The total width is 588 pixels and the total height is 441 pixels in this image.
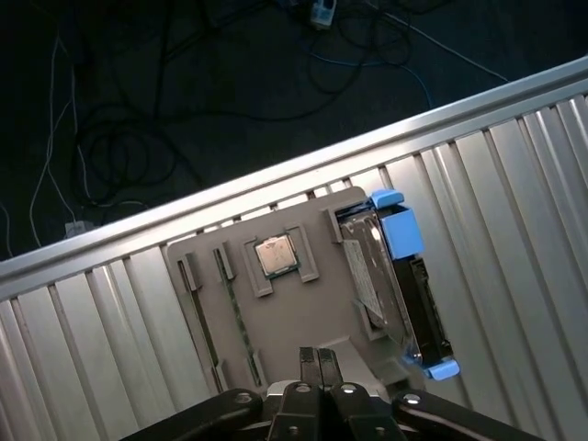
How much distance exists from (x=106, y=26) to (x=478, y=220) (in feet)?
4.444

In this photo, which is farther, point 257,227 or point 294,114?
point 294,114

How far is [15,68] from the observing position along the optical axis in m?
1.221

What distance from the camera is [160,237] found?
1.218 feet

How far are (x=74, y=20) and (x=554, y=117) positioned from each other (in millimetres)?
1440

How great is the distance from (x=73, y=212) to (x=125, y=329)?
1.022 meters

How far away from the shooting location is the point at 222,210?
0.374 metres

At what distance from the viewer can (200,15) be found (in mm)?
1215

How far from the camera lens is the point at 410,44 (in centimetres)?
122.8

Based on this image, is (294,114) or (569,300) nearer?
(569,300)

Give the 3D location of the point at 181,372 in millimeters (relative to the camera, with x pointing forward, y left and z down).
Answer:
(365, 113, 149)

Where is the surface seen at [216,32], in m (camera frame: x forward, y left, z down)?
(1.213, 0.260, -0.646)

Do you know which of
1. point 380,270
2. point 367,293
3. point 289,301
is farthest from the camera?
point 289,301

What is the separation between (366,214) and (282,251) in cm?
13.3

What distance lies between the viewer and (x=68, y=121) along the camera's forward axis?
3.980 feet

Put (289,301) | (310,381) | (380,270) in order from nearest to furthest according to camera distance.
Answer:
1. (310,381)
2. (380,270)
3. (289,301)

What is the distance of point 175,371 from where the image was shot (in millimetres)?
365

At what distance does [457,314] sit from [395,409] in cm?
30.3

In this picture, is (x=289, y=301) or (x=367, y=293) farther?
(x=289, y=301)

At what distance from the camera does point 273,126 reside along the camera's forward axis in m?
1.204

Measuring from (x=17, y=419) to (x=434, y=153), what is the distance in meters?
0.502

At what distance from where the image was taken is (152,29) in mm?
1214

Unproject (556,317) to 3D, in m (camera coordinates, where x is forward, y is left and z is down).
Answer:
(0.377, -0.275, 0.097)
